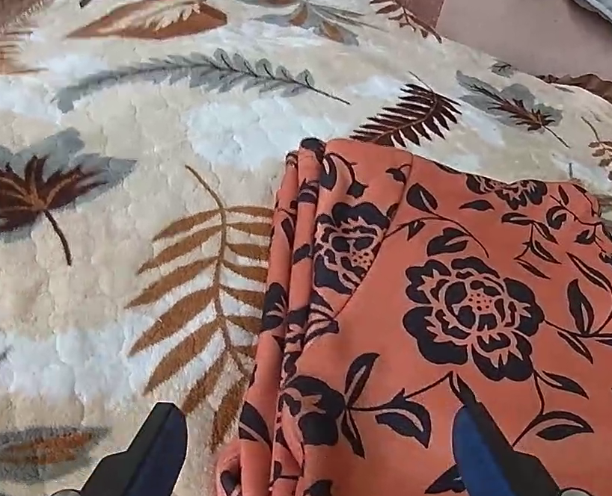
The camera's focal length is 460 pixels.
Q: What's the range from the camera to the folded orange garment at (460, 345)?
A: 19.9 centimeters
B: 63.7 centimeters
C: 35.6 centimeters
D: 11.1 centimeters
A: A
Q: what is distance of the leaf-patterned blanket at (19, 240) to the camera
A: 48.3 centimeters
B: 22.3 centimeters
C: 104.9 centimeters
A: B
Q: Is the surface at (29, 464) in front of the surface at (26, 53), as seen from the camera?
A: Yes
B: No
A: A
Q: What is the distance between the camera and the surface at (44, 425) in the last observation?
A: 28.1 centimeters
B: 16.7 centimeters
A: B
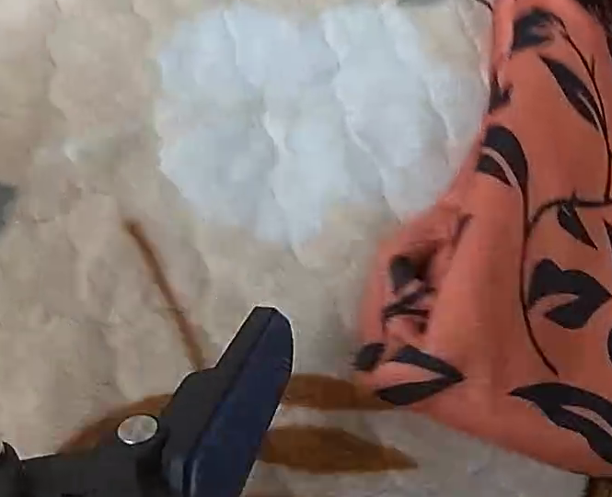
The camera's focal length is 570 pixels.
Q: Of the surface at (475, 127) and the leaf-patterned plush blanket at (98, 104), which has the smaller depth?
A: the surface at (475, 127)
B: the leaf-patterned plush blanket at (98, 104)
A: B
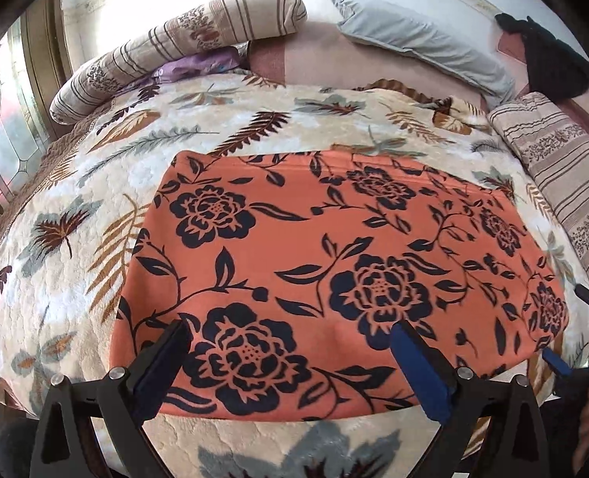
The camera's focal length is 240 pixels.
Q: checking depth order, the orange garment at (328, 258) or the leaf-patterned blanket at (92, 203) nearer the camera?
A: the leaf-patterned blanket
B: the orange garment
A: B
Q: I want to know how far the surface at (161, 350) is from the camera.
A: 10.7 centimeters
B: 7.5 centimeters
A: B
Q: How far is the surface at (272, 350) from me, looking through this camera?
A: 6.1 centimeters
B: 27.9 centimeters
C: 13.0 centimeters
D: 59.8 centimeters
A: C
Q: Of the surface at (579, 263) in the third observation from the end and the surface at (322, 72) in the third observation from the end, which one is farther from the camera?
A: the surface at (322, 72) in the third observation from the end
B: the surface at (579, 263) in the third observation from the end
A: A
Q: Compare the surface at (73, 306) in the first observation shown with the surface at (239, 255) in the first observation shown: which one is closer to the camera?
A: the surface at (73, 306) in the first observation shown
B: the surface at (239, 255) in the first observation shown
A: A
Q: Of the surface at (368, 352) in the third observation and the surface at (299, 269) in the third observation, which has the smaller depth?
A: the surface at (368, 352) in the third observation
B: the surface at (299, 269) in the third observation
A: A
